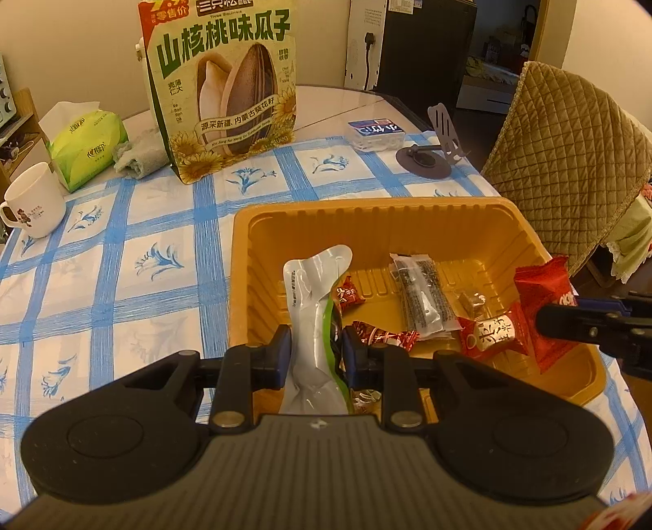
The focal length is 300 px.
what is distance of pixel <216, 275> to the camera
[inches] It's 10.9in away.
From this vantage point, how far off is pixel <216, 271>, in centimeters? Roughly 28.1cm from the viewpoint.
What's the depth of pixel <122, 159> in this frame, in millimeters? The depth is 373mm.
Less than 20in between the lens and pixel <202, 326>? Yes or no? yes
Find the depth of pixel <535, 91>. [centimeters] I'd estimate 53.7cm.
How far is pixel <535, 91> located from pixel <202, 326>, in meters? That's roughly 0.861m.
